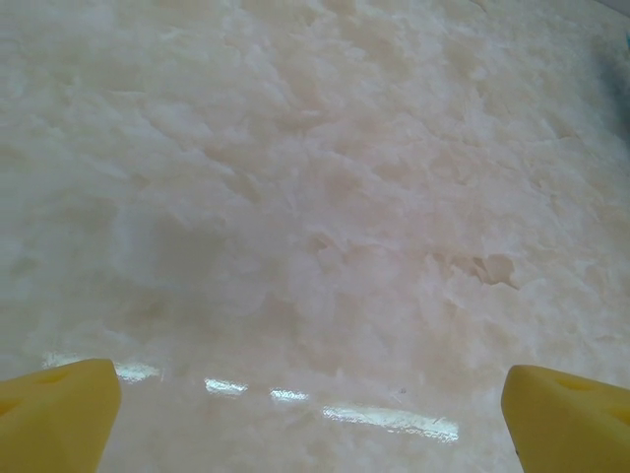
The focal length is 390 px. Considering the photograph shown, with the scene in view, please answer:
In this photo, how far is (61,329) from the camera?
8.11 inches

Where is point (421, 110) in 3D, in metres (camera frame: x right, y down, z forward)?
(0.100, -0.114, 0.342)

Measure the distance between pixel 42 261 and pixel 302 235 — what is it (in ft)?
0.507

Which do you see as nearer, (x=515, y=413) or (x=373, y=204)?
(x=515, y=413)

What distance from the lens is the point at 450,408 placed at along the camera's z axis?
0.843 ft

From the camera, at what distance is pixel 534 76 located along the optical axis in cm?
41.1

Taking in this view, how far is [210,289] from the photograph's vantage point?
23.7cm

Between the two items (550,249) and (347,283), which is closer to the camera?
(347,283)

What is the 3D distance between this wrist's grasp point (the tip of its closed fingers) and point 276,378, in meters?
0.147

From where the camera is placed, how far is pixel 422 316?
0.898 ft

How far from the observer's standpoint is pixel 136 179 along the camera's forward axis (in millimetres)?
245

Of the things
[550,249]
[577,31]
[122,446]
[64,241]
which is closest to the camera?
[122,446]

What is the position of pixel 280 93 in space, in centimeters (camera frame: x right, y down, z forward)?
(-2.2, -11.4, 30.2)

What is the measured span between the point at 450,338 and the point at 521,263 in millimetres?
100

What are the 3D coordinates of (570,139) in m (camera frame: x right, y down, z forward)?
(0.269, -0.103, 0.394)

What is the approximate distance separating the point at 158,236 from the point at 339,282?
0.120 m

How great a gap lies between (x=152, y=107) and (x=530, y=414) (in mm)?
272

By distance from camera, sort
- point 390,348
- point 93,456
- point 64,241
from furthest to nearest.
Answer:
1. point 390,348
2. point 64,241
3. point 93,456

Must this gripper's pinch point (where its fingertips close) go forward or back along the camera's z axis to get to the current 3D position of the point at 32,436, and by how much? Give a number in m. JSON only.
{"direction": "back", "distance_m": 0.027}

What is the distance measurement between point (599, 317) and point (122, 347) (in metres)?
0.367

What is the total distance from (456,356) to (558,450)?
8.19 inches

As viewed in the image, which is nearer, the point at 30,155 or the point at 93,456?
the point at 93,456

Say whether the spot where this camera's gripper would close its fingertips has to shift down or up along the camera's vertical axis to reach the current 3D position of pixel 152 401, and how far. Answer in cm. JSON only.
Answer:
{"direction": "down", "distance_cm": 5.3}

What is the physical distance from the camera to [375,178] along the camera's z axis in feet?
0.990

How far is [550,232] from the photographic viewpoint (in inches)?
13.39

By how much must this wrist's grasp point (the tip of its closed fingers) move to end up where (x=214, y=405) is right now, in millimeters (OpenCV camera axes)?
(-54, 58, 122)

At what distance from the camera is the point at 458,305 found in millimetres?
285
